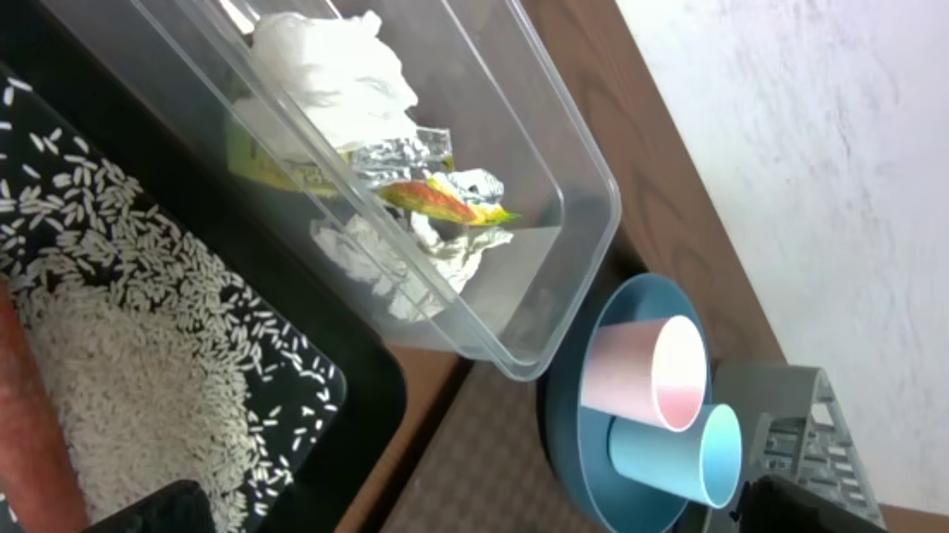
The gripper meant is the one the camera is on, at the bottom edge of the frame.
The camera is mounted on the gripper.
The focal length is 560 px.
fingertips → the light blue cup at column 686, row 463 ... 0.35 meters
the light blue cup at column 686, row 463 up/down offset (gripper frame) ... down by 0.20 meters
